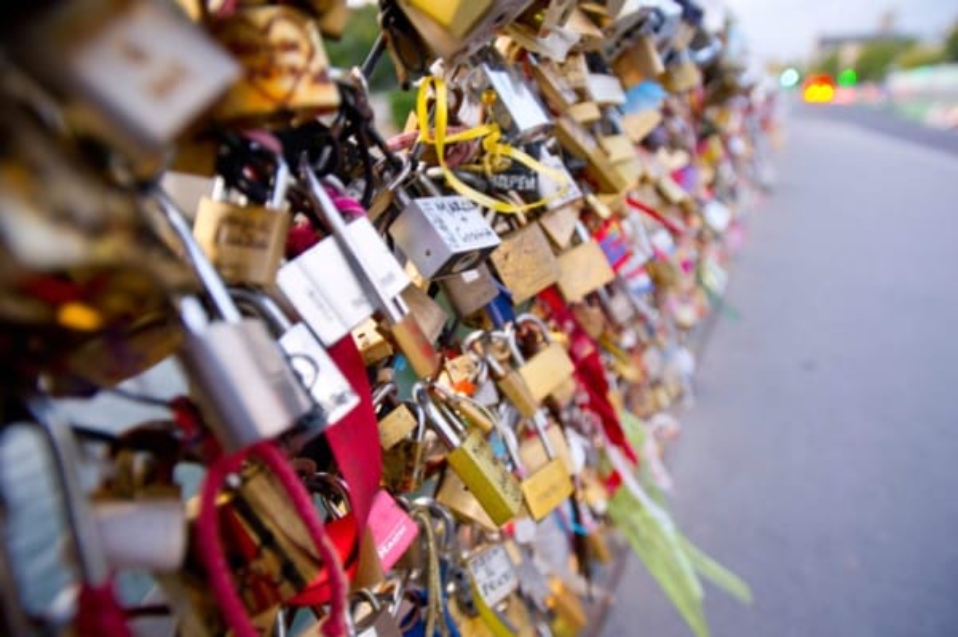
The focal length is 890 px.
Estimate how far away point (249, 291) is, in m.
0.31
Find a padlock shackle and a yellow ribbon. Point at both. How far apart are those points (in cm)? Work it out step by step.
Padlock shackle: at (72, 490), depth ~ 25.3 cm
Yellow ribbon: at (487, 147), depth ~ 42.3 cm
Offset across the image ~ 17.7 cm
Depth offset = 42.3 - 25.3 = 17.0 cm
Distance = sqrt(offset across the image**2 + depth offset**2) = sqrt(17.7**2 + 17.0**2) = 24.5 cm
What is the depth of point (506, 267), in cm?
44.4
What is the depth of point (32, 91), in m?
0.23
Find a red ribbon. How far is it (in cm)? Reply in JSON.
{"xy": [588, 371], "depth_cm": 55.7}
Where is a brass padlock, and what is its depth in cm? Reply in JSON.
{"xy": [475, 463], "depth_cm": 38.8}
